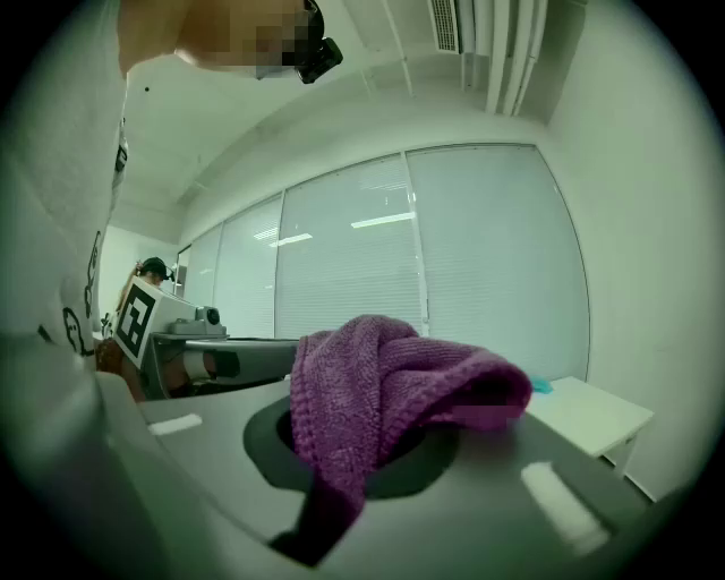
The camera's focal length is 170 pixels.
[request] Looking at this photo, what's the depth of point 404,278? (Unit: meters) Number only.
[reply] 1.0
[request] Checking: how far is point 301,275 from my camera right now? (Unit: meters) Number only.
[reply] 1.3
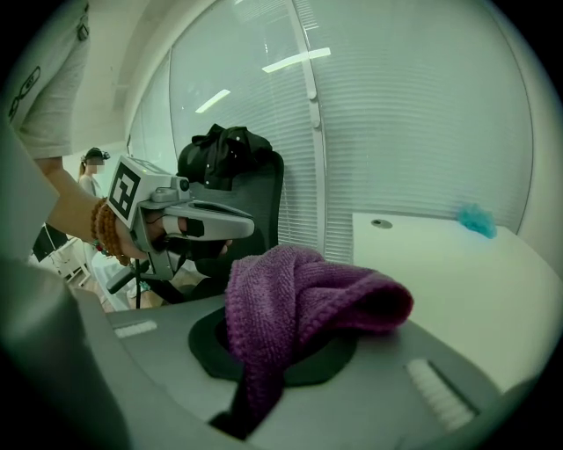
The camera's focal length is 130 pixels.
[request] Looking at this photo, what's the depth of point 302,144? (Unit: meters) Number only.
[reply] 0.5
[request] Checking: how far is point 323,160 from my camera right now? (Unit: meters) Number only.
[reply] 0.5
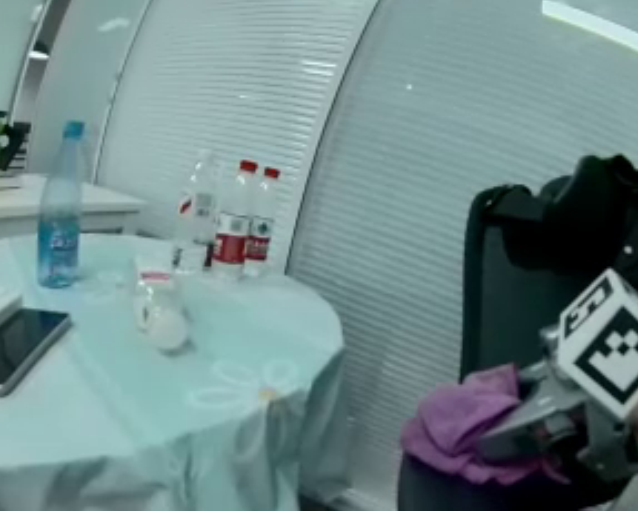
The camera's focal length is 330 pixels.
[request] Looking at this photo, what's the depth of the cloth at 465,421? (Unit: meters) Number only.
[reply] 0.2
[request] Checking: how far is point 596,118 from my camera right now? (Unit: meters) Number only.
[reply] 0.6
